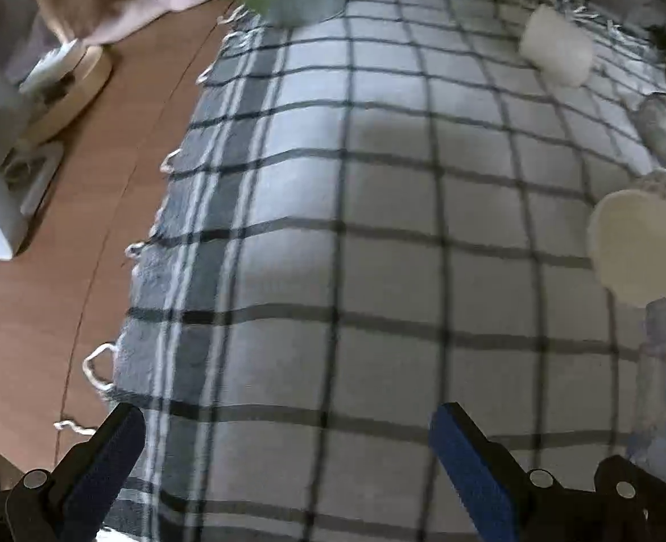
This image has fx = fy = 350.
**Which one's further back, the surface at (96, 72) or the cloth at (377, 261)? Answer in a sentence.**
The surface at (96, 72) lies farther out.

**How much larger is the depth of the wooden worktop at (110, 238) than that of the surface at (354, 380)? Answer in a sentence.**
The wooden worktop at (110, 238) is farther by 55 mm.

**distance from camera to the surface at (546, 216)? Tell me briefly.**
194 mm or so.

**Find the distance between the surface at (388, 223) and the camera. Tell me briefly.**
Depth: 198 mm.

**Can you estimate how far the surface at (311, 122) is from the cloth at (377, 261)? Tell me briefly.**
Somewhere around 115 mm.

